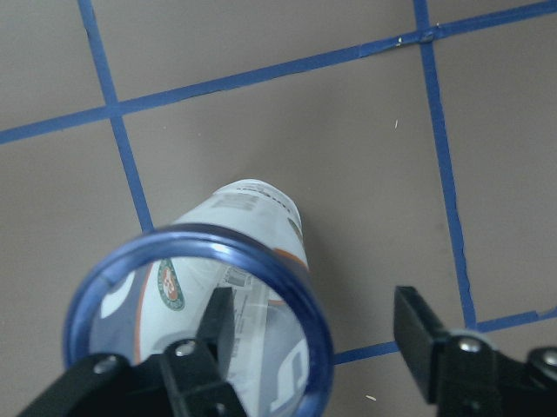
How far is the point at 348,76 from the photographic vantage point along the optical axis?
30.7cm

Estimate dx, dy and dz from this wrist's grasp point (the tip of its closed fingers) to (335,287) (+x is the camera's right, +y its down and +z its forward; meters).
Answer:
(0.029, 0.026, 0.171)

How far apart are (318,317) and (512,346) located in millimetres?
279

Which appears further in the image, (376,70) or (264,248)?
(376,70)

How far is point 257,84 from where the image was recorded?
309mm

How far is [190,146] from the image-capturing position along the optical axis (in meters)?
0.32

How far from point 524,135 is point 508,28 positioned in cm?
8.1

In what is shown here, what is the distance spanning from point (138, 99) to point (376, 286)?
23.7cm

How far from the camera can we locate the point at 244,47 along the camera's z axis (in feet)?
1.00

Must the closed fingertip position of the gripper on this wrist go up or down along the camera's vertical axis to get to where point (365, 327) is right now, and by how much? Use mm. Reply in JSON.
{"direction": "down", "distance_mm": 60}

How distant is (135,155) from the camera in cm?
31.6

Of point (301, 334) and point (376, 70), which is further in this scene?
point (376, 70)

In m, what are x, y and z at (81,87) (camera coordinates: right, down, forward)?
(-0.155, -0.091, 0.309)

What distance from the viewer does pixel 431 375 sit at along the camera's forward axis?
0.367 feet

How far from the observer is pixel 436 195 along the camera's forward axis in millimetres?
320

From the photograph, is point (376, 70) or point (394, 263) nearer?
point (376, 70)

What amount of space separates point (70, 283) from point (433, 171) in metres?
0.30

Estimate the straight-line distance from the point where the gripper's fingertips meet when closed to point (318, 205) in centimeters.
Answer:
16.7

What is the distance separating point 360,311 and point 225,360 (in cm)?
22.5

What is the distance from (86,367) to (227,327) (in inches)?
1.71

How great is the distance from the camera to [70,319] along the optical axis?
12.9 cm

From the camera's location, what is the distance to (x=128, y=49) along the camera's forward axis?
1.001ft

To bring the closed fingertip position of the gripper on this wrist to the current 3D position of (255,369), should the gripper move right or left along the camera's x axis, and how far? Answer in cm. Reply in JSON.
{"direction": "left", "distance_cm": 2.3}

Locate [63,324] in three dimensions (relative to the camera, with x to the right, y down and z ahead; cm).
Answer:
(-18.3, 9.7, 33.5)

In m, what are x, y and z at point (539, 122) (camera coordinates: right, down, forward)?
(0.195, -0.065, 0.312)
